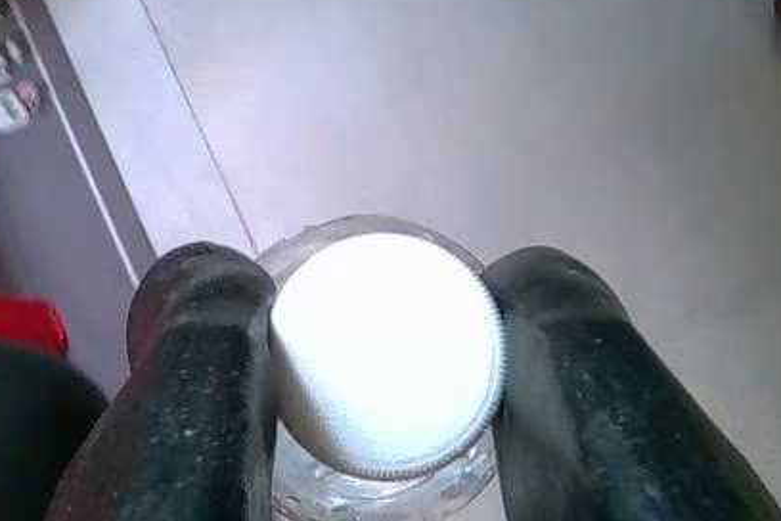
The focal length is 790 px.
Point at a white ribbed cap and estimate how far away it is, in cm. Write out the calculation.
Position in the image: (385, 324)
Endpoints: (387, 234), (387, 477)
Span in pixels = 477 - 234 = 243 px
Physical span ≈ 2.7 cm
Depth = focal length · physical span / span in pixels = 790 · 2.7 / 243 = 8.8 cm
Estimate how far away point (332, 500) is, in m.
0.105
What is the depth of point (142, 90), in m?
0.748
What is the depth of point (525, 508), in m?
0.082
